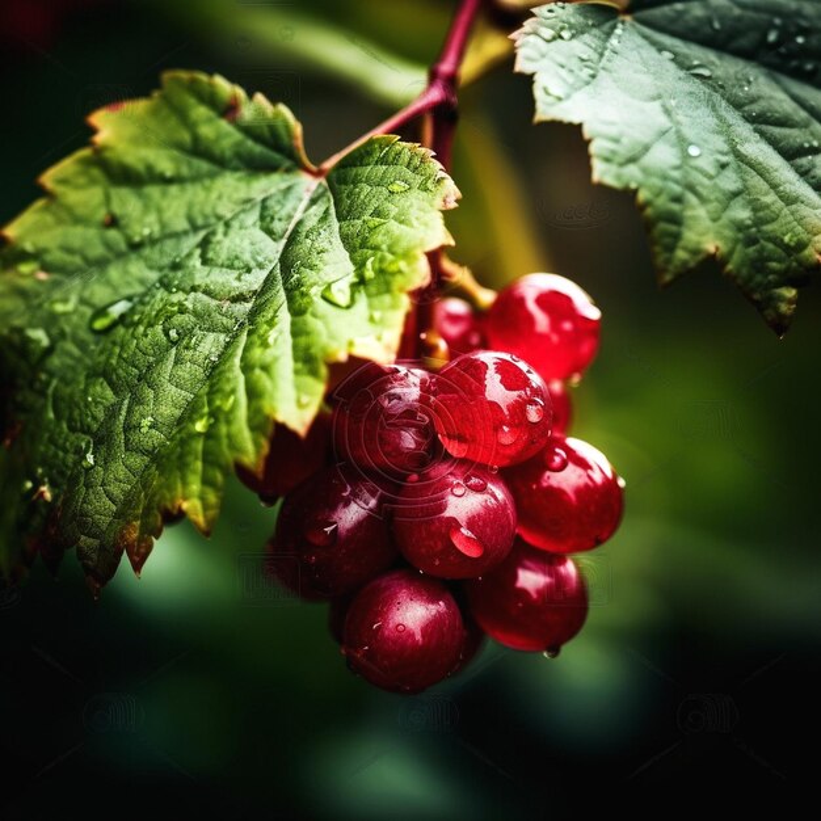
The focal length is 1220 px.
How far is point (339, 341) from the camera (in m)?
0.16
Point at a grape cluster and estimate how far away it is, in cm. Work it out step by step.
Position in the image: (450, 495)
Edges: (348, 664), (576, 286)
Apparent size = √((576 - 348)² + (664 - 286)²) = 441 px
Actual size ≈ 6.1 cm
Distance = focal length · actual size / apparent size = 1220 · 6.1 / 441 = 16.9 cm
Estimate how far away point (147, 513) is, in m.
0.16
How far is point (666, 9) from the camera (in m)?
0.19
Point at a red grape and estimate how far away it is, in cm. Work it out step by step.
Position in the image: (331, 537)
Edges: (295, 590), (366, 481)
Apparent size = √((366 - 295)² + (590 - 481)²) = 130 px
Actual size ≈ 1.8 cm
Distance = focal length · actual size / apparent size = 1220 · 1.8 / 130 = 16.9 cm
